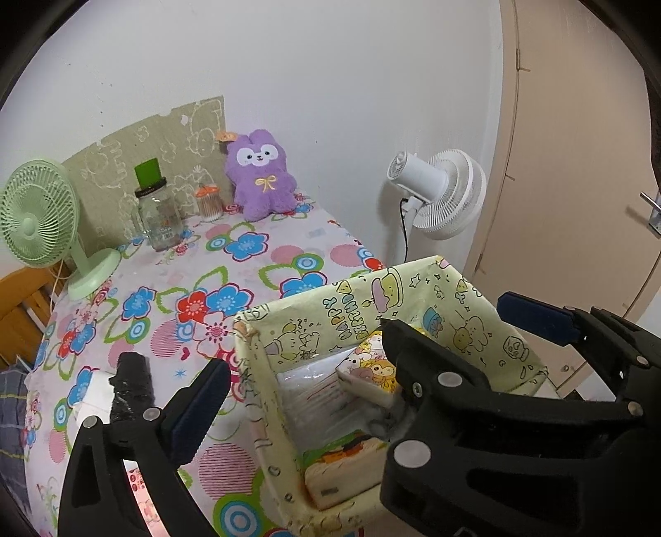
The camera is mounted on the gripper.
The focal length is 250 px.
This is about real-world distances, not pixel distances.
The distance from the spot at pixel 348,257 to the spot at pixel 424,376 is 33.5 cm.
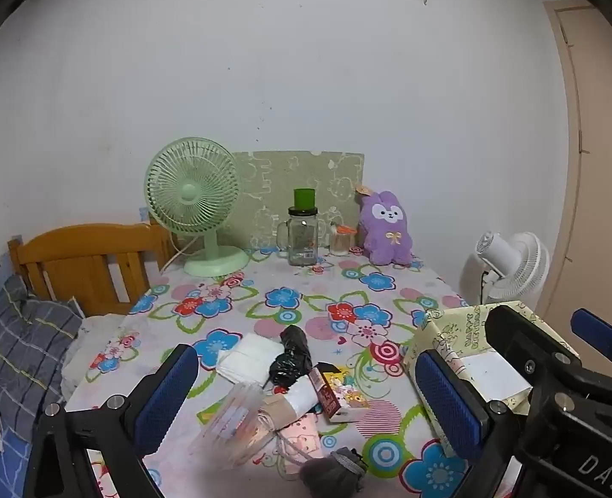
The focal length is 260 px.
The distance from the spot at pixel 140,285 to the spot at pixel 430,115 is 107.8 cm.
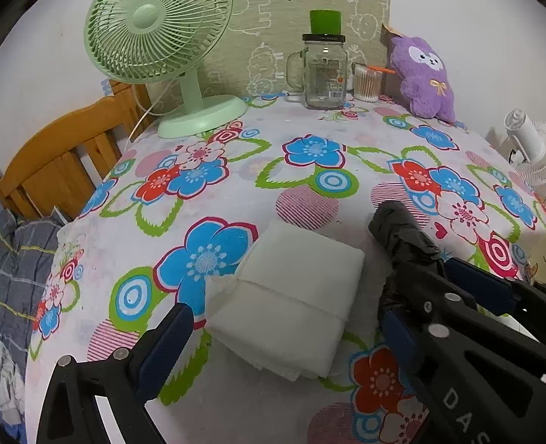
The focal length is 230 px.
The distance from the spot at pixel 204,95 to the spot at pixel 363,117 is 34.8 cm.
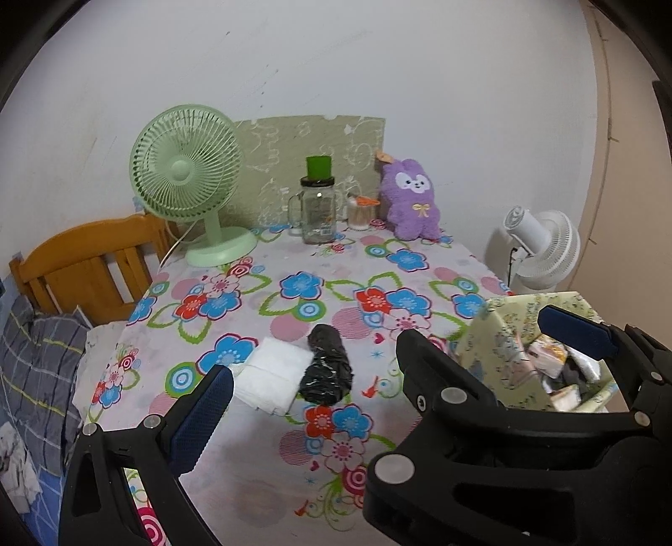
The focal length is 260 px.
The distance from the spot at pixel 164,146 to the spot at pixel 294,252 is 33.2 cm.
